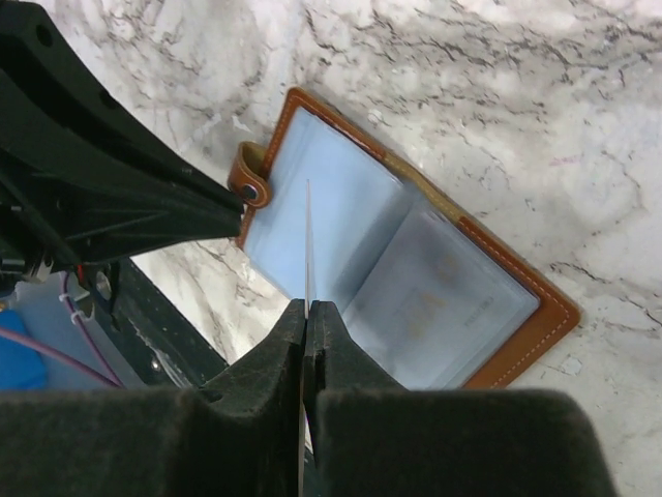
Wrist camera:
In this photo, of pixel [400, 71] and pixel [518, 116], the more distant one is pixel [400, 71].
The distance between the lens and pixel [610, 462] is 17 cm.
In the real scene, pixel [610, 462] and pixel [197, 283] are separated by 28 cm, point to point.
Pixel [169, 300] has a depth from the camera of 38 cm.
Comparing pixel [184, 109] with pixel [134, 318], the nearer to the camera is pixel [184, 109].
Along the camera's viewing axis, pixel [197, 283] is 34 cm out.
